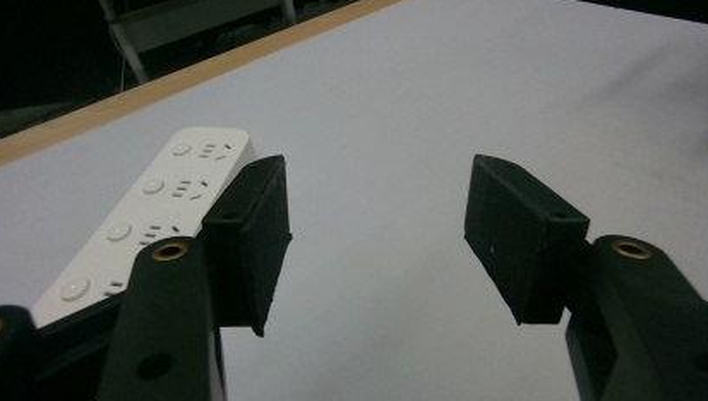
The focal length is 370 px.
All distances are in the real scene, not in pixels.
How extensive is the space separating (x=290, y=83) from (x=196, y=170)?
0.19 meters

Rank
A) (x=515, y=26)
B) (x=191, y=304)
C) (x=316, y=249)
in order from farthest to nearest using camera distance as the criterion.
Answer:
(x=515, y=26)
(x=316, y=249)
(x=191, y=304)

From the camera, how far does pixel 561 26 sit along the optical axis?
1.585 ft

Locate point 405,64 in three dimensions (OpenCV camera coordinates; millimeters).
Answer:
(60, -159, 434)

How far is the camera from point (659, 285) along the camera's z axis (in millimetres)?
64

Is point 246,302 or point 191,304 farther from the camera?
point 246,302

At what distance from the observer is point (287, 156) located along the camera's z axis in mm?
326

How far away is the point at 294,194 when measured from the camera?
0.956 ft

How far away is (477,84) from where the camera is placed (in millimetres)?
391

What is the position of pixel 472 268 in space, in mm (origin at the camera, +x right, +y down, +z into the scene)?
(74, 43, 234)

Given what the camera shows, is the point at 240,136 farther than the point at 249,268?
Yes

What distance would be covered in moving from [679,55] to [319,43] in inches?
16.27

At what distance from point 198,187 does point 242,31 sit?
215.7cm

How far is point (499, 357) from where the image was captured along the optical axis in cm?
19.4

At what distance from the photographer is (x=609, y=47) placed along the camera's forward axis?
0.43 m

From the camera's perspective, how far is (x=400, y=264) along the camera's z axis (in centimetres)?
24.0

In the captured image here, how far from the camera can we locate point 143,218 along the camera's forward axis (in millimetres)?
242

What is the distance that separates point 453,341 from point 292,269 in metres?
0.11

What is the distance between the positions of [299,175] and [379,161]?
0.07 metres

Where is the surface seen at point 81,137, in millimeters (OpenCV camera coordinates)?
(-275, -63, 370)

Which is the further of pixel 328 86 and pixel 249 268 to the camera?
pixel 328 86

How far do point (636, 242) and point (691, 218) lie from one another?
24.1 centimetres

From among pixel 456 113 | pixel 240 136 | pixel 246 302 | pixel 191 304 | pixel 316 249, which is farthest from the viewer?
pixel 456 113
